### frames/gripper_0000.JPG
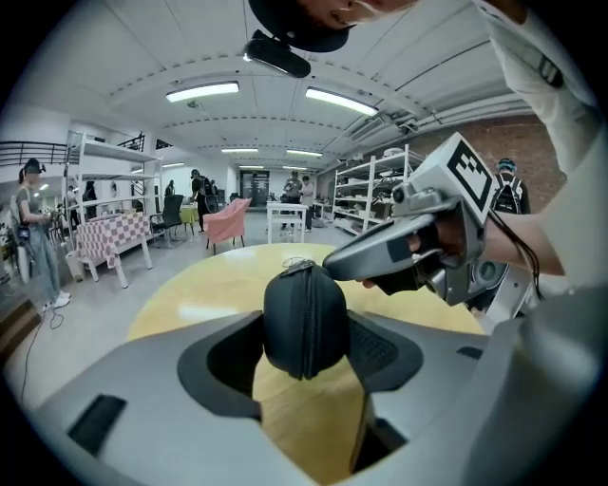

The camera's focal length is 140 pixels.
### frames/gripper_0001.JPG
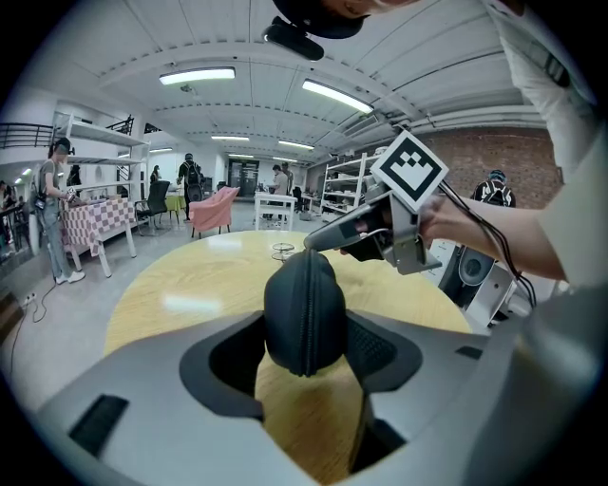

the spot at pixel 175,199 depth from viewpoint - 2.47 meters
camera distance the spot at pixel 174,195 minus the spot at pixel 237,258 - 2.19 meters
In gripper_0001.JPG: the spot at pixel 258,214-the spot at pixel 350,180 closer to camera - the spot at pixel 258,214
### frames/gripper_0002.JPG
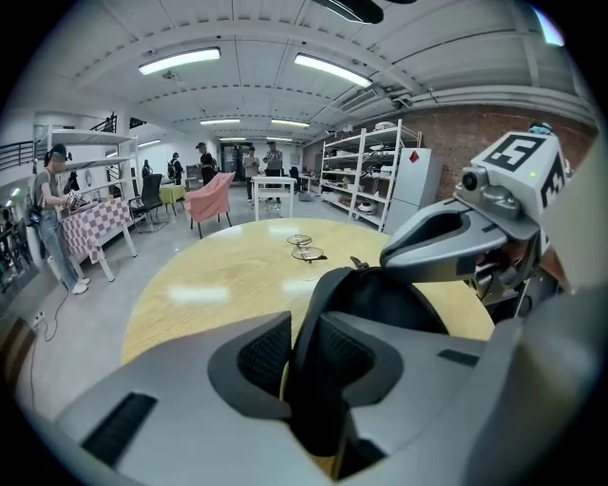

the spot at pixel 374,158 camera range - 2.52 meters
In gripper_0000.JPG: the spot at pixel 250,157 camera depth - 5.20 meters
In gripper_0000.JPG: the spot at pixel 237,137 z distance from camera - 3.79 meters
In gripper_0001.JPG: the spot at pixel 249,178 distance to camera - 5.46 meters
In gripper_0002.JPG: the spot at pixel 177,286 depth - 0.16 meters
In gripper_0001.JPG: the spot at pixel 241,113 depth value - 2.63 meters
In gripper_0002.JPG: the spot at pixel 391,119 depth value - 2.28 meters
